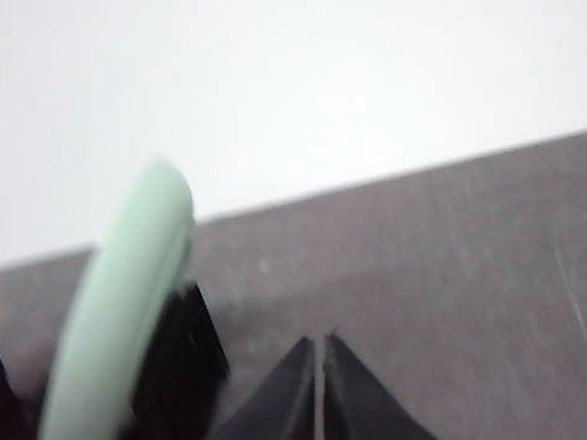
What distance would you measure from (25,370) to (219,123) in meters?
0.371

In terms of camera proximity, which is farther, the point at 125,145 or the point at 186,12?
the point at 125,145

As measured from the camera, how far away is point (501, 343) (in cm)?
37.9

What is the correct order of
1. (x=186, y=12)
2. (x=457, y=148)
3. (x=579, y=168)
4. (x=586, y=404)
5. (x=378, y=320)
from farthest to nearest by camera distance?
(x=457, y=148) > (x=186, y=12) > (x=579, y=168) > (x=378, y=320) > (x=586, y=404)

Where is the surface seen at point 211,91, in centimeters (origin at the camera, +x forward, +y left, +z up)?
(72.4, 10.5, 16.6)

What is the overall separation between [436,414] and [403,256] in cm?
21.7

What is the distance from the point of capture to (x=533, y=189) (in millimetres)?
593

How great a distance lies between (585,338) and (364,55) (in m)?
0.451

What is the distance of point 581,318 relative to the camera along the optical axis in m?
0.379

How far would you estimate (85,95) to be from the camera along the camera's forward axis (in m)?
0.737

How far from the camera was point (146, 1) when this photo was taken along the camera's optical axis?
0.686 metres

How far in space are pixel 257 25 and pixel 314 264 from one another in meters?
0.316

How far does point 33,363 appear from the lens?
0.545 metres

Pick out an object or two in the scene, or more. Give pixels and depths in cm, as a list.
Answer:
- mint green plate (112, 327): 27.1 cm

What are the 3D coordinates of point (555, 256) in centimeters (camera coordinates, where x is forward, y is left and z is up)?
(46.1, -22.1, -3.1)

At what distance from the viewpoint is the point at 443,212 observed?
60.4 cm

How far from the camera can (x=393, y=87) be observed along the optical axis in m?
0.708

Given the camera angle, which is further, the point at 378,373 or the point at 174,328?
the point at 378,373
